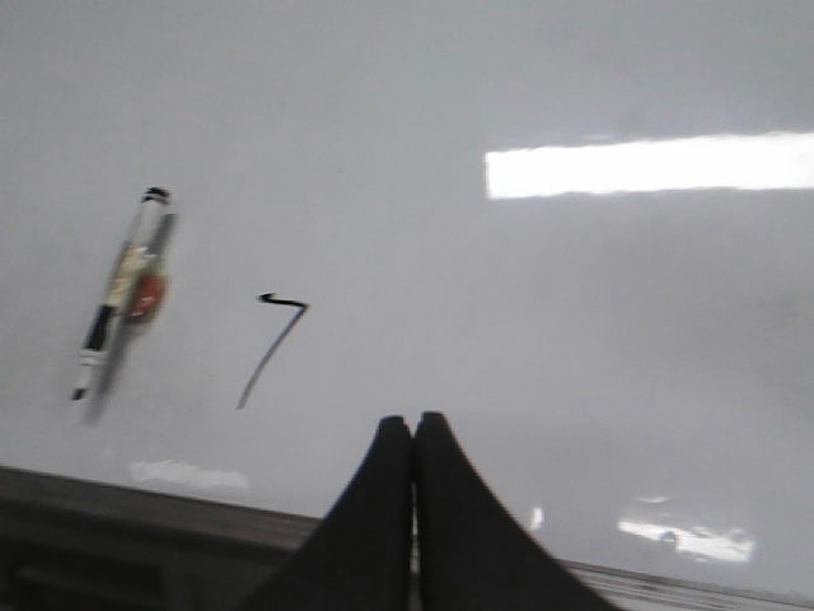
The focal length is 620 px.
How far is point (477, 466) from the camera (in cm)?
31.7
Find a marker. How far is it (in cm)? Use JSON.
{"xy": [154, 219], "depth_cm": 40.1}
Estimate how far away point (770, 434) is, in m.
0.286
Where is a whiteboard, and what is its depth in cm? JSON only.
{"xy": [612, 346], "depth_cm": 31.6}
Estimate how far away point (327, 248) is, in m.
0.379
